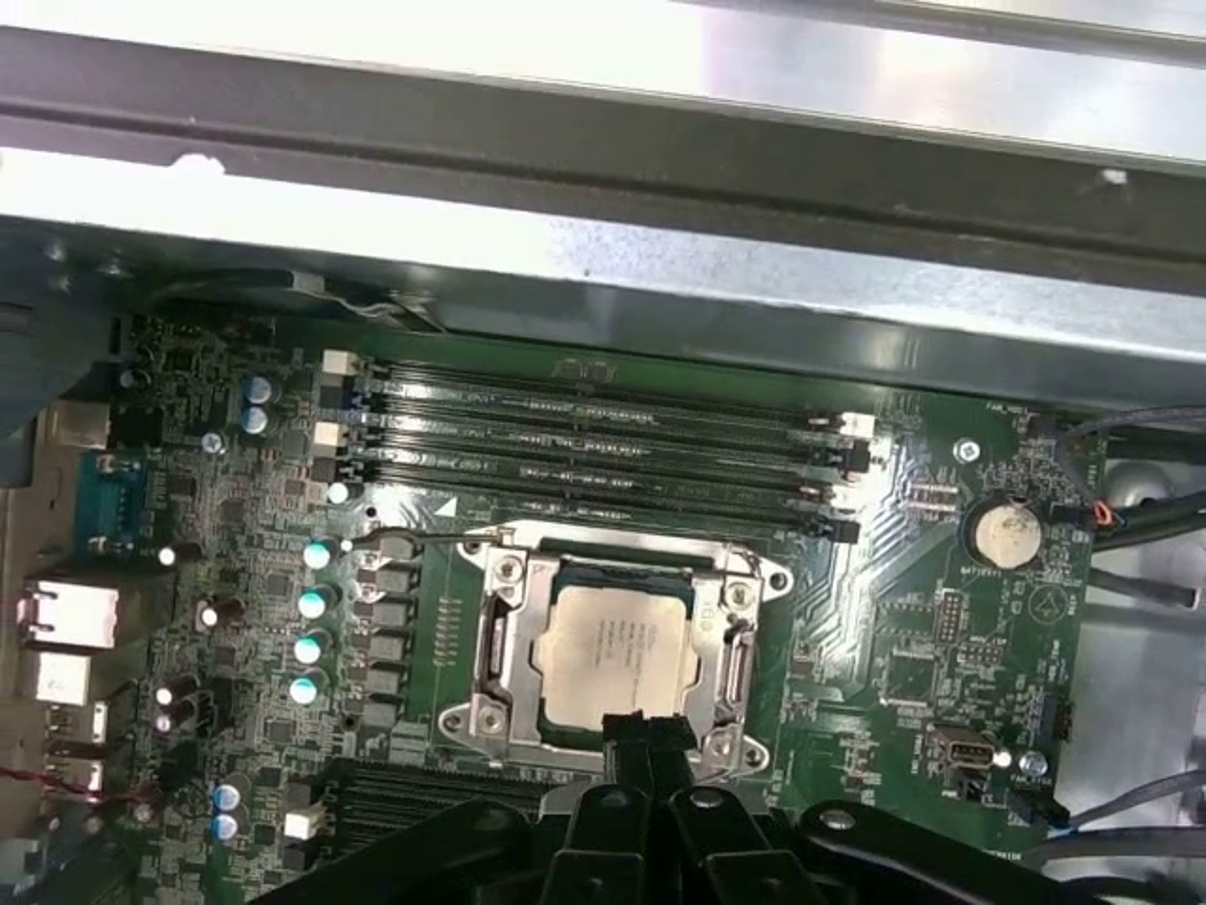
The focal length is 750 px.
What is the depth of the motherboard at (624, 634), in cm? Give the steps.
Actual size ~ 28.9 cm
Edge pixels: (155, 603), (1073, 664)
Apparent size = sqrt((1073 - 155)**2 + (664 - 603)**2) = 920 px
Depth = focal length * actual size / apparent size = 750 * 28.9 / 920 = 23.6 cm
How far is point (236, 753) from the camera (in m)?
0.236
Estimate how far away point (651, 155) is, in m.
0.078
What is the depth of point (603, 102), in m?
0.077
